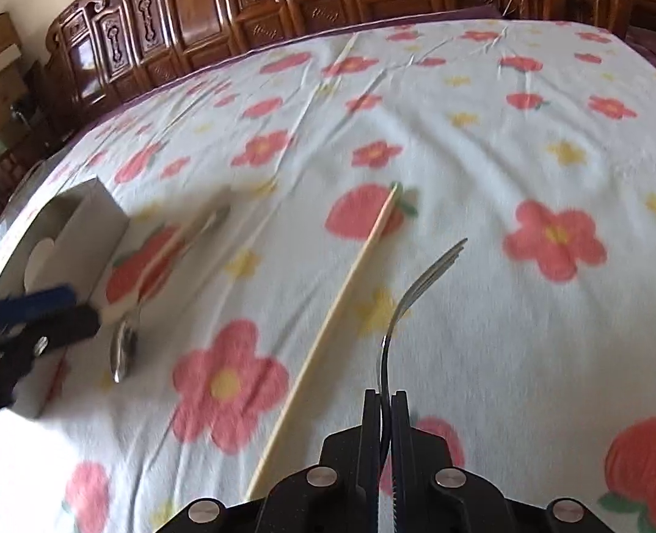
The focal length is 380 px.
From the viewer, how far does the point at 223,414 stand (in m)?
0.16

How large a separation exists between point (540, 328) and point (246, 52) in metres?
1.38

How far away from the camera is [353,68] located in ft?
1.29

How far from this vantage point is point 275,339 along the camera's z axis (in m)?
0.18

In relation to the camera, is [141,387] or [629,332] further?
[141,387]

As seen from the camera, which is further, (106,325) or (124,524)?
(106,325)

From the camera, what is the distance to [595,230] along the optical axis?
0.16 metres

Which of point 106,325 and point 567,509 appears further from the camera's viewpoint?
point 106,325

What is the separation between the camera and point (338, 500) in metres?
0.07

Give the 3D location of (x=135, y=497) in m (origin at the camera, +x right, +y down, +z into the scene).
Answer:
(-0.103, 0.109, 0.145)

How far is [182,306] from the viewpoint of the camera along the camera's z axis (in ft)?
0.71

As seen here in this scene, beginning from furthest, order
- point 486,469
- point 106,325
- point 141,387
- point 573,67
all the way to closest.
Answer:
point 573,67
point 106,325
point 141,387
point 486,469

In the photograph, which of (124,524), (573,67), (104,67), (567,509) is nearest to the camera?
(567,509)

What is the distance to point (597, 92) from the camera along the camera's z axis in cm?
25.3

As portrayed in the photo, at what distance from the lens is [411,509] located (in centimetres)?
6.6

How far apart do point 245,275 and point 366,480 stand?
0.16 metres

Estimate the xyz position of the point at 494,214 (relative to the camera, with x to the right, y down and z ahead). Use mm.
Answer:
(89, -30, 189)

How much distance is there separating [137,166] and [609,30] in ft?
2.58

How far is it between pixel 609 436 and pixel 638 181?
0.17 m

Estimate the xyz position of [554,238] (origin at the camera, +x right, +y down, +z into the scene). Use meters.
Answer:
(0.114, -0.017, 0.167)

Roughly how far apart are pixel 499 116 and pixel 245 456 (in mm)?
282

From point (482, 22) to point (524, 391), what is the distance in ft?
1.81

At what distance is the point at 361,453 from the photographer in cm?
8.6
